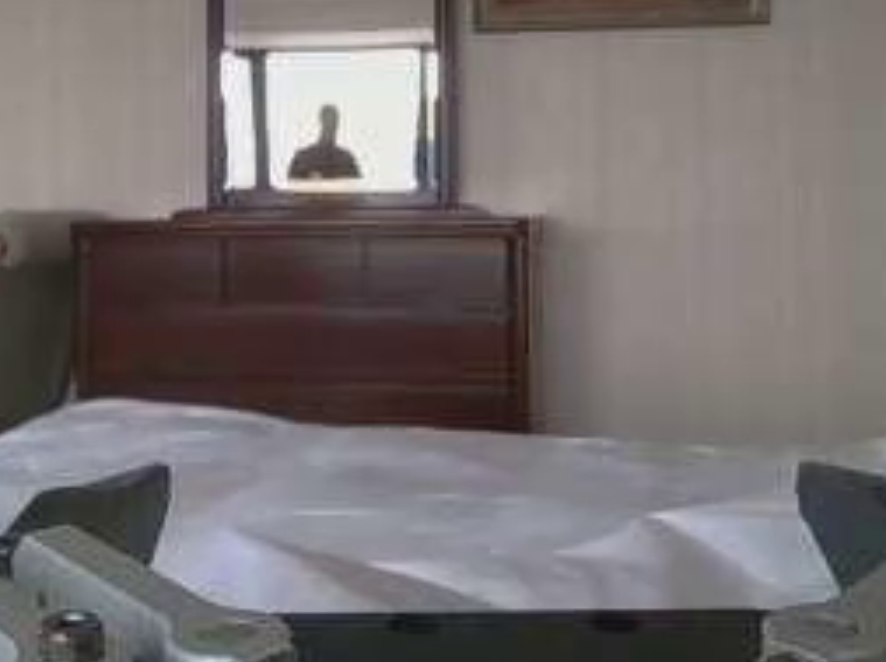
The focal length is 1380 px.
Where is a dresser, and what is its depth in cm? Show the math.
Location: (355, 316)
Opposite edges: (78, 320), (534, 320)
Apparent span = 534 - 78 = 456 px
Real span ≈ 115.6 cm
Depth = focal length × real span / apparent span = 1380 × 115.6 / 456 = 349.8 cm
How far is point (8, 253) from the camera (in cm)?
329.7
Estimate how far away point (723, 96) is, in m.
3.74
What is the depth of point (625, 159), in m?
3.78
